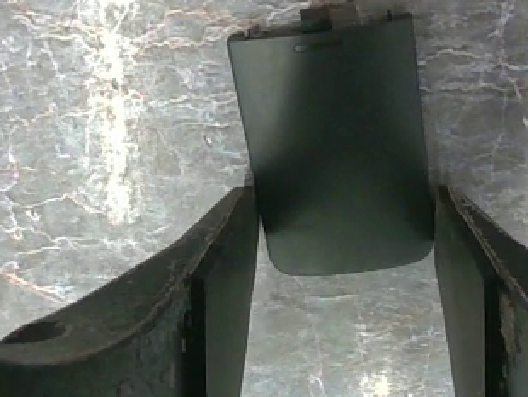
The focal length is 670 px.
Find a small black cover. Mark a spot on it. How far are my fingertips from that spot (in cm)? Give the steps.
Where the fingertips would meet: pixel (342, 202), depth ≈ 14.9 cm
Small black cover: pixel (327, 137), depth ≈ 13.9 cm
Forward = object depth - fingertip depth = 13.9 - 14.9 = -1.0 cm
Right of the fingertips ≈ -0.3 cm
Down from the fingertips ≈ -1.5 cm
Total distance = √(forward² + right² + down²) = √((-1.0)² + (-0.3)² + (-1.5)²) = 1.8 cm
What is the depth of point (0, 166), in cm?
15.1
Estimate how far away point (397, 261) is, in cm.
15.2
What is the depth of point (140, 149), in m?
0.149
